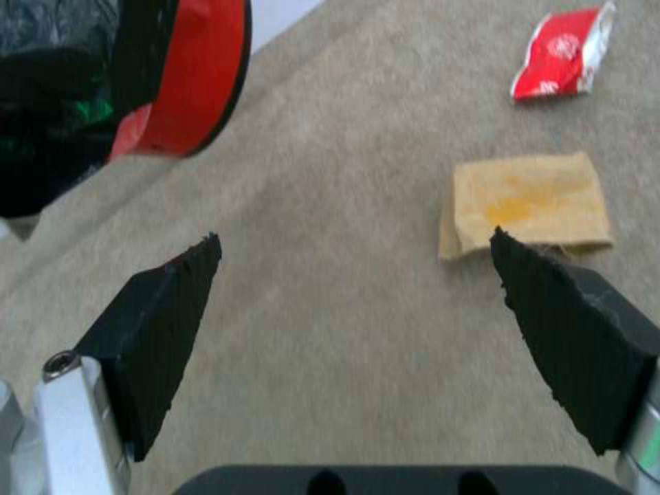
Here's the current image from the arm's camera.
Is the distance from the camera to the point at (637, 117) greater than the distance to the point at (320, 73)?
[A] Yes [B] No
[B]
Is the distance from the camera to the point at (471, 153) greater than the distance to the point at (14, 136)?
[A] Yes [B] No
[A]
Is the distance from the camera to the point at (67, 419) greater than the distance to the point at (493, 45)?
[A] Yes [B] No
[B]
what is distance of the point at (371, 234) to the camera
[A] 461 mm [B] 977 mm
[A]
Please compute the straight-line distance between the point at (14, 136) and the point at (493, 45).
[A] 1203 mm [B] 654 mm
[B]
